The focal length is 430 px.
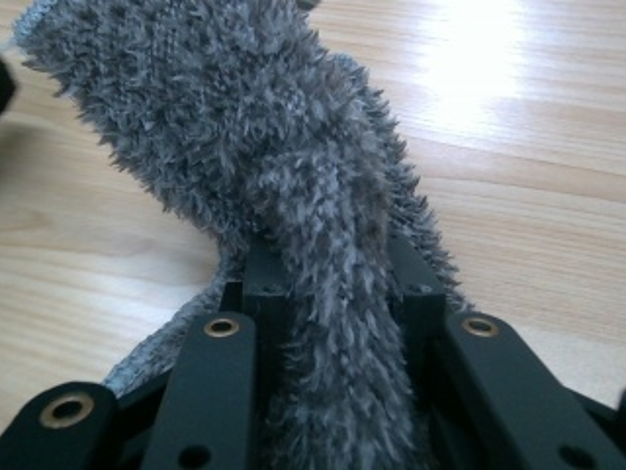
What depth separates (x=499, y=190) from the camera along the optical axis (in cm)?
15.9

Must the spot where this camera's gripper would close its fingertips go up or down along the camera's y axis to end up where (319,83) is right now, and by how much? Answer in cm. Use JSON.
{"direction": "up", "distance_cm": 3.8}

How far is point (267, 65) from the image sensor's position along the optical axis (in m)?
0.086

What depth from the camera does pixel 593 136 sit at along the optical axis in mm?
170

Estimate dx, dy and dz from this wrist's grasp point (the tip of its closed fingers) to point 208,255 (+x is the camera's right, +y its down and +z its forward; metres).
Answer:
(-0.040, 0.001, 0.037)

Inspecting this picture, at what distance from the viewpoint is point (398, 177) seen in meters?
0.129

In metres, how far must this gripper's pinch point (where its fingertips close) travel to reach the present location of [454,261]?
0.055

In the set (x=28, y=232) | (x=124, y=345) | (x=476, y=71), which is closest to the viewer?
(x=124, y=345)

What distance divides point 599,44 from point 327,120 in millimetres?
179

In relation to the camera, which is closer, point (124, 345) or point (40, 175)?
point (124, 345)

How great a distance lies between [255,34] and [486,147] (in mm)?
115

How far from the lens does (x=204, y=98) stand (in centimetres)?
8.7

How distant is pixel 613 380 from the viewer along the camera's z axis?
12.3 cm

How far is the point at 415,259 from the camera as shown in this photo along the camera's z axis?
88 millimetres

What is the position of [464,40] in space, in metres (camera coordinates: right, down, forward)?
(0.072, -0.092, 0.205)

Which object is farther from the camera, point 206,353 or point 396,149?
point 396,149

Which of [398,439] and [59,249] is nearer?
[398,439]

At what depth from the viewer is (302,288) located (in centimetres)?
7.8

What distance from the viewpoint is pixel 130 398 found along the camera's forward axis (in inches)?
2.46

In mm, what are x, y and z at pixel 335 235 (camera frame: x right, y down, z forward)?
(4, 0, 79)

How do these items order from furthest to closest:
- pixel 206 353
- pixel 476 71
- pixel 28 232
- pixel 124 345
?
pixel 476 71
pixel 28 232
pixel 124 345
pixel 206 353

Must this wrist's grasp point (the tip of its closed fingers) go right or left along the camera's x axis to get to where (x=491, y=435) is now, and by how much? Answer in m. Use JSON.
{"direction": "right", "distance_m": 0.019}

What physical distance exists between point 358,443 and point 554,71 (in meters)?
0.188

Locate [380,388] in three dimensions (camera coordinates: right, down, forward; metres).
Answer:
(0.011, 0.026, 0.071)

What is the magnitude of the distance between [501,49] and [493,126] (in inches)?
1.96

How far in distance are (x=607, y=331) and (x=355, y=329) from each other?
0.099 meters
